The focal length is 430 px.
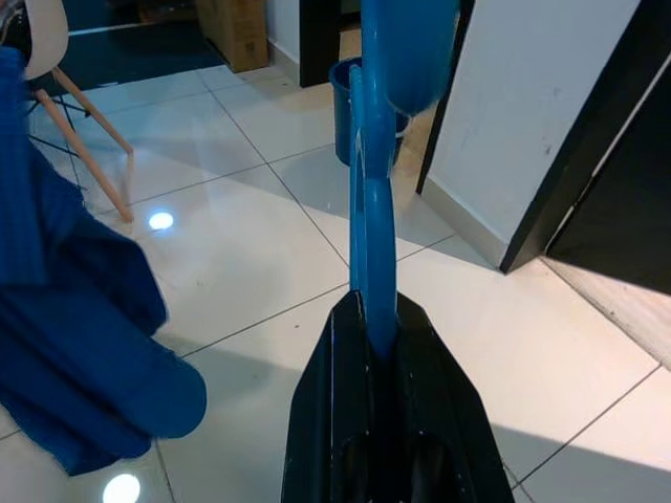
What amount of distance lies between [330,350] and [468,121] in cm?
106.4

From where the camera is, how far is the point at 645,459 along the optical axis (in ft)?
2.616

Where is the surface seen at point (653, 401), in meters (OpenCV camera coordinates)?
(0.645, 0.311, 0.861)

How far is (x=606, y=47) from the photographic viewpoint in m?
0.728

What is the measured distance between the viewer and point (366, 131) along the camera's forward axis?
0.265ft

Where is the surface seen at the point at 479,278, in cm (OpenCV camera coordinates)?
(36.8, 7.8, 107.7)

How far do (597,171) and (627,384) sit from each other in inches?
17.86

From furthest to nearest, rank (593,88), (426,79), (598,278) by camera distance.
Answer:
(598,278), (593,88), (426,79)

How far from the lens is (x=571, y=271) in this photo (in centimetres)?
107.6

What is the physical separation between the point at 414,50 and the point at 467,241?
1168 millimetres

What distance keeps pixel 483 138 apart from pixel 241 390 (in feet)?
2.589

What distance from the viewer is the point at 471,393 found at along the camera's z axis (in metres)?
0.073

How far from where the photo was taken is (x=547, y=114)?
85.0cm

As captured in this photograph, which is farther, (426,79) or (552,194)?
(552,194)

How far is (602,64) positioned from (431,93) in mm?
859

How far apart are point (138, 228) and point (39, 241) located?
1084 mm

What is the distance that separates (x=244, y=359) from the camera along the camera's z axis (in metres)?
0.952

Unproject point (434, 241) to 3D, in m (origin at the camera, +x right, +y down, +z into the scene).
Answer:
(0.282, -0.016, 1.193)

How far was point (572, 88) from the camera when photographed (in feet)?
2.602

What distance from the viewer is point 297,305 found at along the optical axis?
1060 millimetres

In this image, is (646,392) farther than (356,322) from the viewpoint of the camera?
Yes

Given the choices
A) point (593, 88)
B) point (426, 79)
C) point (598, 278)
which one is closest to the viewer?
point (426, 79)

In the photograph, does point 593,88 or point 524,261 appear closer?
point 593,88
